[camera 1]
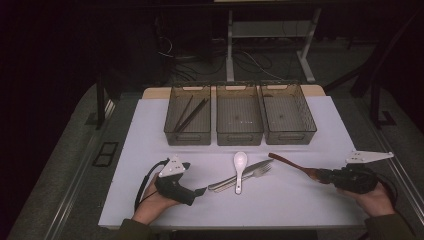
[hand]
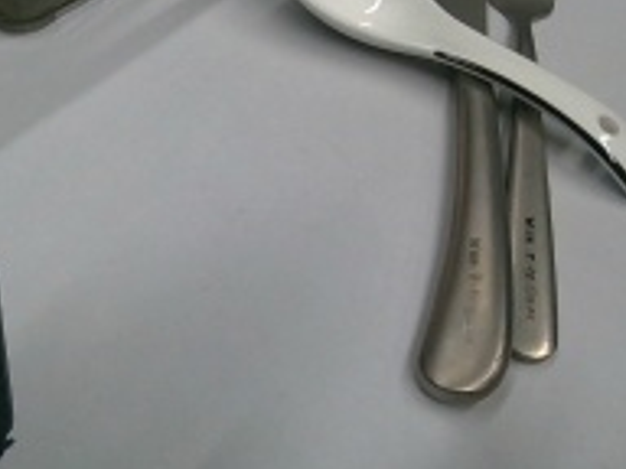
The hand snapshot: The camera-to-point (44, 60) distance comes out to 20cm.
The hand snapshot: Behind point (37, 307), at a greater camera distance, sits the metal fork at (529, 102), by 4cm.
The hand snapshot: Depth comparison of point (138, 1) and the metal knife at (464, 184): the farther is point (138, 1).
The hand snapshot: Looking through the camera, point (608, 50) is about 23cm away.
